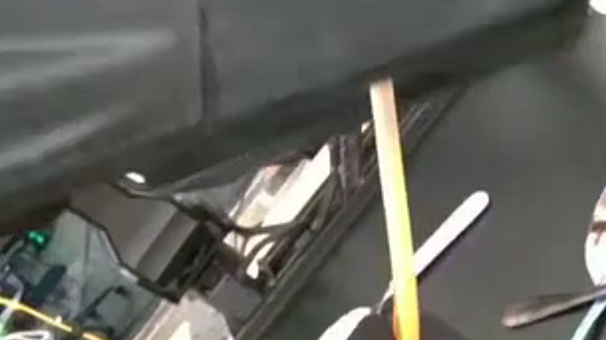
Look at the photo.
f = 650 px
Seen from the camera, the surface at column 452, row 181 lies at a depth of 49.9 cm.
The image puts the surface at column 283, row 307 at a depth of 57.7 cm.
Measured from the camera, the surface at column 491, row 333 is 36.8 cm away.
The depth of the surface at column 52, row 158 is 6.5 cm.
